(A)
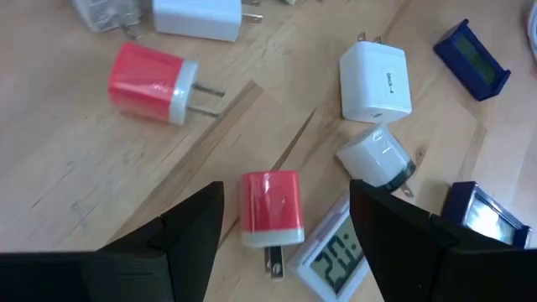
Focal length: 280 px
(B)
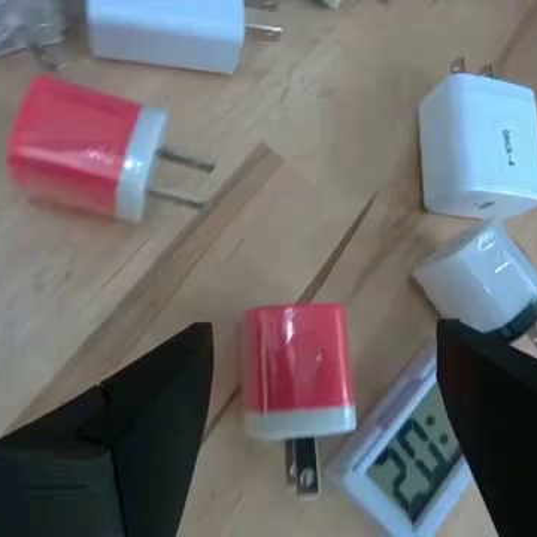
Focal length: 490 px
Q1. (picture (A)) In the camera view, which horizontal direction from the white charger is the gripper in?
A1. left

